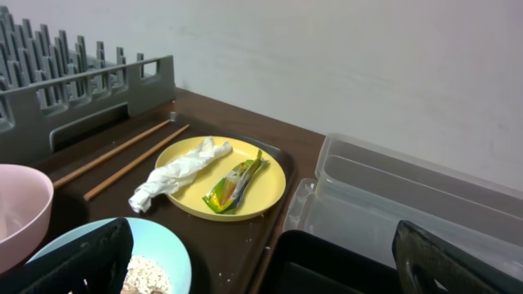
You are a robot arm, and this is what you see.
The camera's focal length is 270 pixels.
L/R of the light blue bowl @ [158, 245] w.r.t. gripper: left
gripper-frame up/down to the light blue bowl: 116 mm down
side offset from the gripper to the plate @ [265, 188]: 8 mm right
range to the light blue bowl: 246 mm
